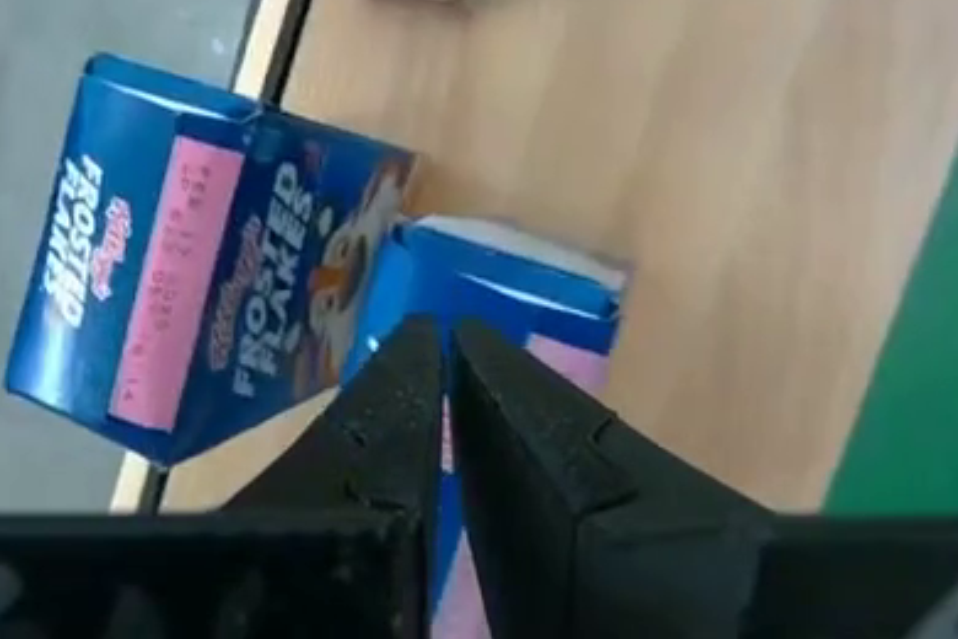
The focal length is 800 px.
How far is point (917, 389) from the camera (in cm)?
24.7
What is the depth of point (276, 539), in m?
0.035
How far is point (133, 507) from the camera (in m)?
0.331
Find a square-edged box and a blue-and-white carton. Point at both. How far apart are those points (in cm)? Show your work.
Square-edged box: at (224, 202), depth ≈ 14.4 cm
Blue-and-white carton: at (465, 266), depth ≈ 12.5 cm
Difference across the image ≈ 4.3 cm
Depth difference = 14.4 - 12.5 = 1.9 cm
Straight-line distance = sqrt(difference across the image^2 + depth difference^2) = sqrt(4.3^2 + 1.9^2) = 4.7 cm
